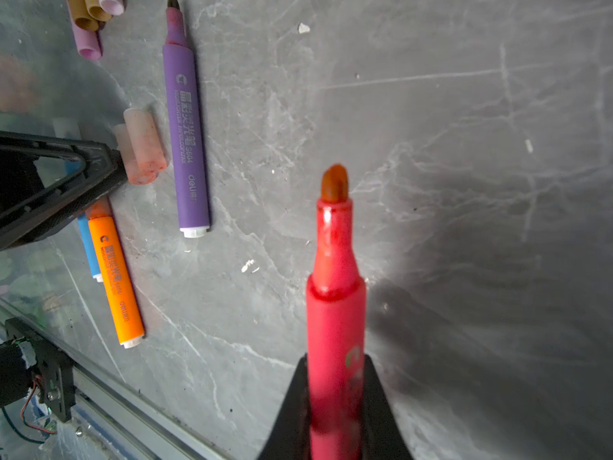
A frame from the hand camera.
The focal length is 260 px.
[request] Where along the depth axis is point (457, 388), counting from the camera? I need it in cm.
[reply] It's 9.6 cm away.
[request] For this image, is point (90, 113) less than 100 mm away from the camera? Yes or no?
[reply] no
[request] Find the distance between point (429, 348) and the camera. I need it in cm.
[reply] Around 10.0 cm.
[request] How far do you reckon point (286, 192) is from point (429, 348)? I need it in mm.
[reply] About 90 mm apart.
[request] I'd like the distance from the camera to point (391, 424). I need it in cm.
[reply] It's about 6.0 cm away.
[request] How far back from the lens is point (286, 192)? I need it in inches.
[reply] Point (286, 192) sits about 5.1 in away.
